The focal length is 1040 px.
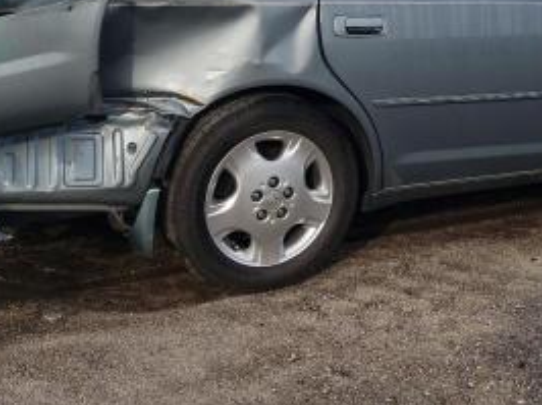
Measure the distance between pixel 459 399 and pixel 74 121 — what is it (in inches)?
59.0

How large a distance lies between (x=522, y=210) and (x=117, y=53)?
2216 mm

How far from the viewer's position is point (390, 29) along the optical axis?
3.74 m

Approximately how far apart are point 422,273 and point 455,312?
370 mm

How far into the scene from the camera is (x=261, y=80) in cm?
356

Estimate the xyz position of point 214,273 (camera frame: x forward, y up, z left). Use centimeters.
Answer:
(375, -25, 19)

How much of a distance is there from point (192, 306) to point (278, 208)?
455 millimetres

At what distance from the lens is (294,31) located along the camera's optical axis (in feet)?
11.8

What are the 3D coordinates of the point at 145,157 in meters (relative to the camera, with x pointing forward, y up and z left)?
(3.50, 0.15, 0.41)

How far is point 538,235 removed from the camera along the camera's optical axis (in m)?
4.50

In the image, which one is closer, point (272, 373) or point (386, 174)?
point (272, 373)

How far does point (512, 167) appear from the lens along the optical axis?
4.20 m

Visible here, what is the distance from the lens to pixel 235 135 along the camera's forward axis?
3.59 meters

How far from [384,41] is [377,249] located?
3.25 ft

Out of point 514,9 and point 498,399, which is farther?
point 514,9

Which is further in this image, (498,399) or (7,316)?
(7,316)

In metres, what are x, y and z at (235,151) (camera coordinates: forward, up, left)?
(3.64, 0.18, 0.12)

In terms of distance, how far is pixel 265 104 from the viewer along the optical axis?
361 cm

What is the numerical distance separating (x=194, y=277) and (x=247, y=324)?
44cm

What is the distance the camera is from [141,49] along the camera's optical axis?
3.45 metres

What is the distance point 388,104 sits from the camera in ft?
12.5
